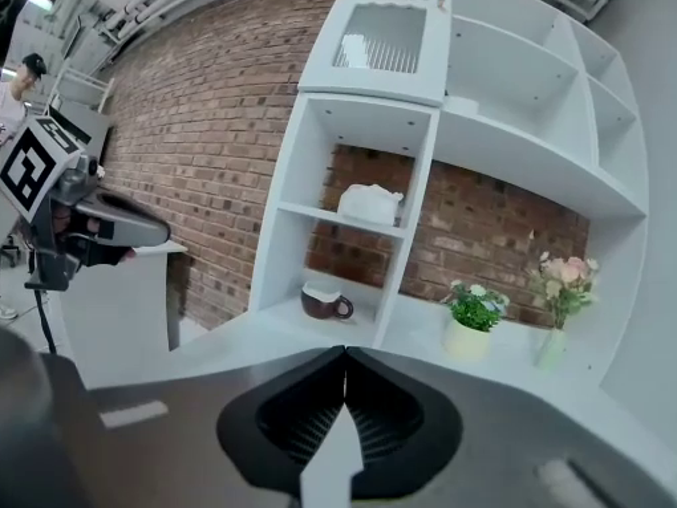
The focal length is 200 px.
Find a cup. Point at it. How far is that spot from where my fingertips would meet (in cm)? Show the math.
Where the fingertips would meet: at (335, 343), depth ≈ 10.7 cm
Cup: at (323, 301), depth ≈ 43.3 cm
Ahead = object depth - fingertip depth = 43.3 - 10.7 = 32.6 cm
Right of the fingertips ≈ -4.8 cm
Down from the fingertips ≈ 6.2 cm
Straight-line distance = √(ahead² + right² + down²) = √(32.6² + (-4.8)² + 6.2²) = 33.5 cm
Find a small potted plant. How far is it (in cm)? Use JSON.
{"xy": [477, 308], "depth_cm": 42.8}
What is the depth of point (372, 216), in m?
0.346
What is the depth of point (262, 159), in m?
0.714
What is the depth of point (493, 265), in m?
0.604
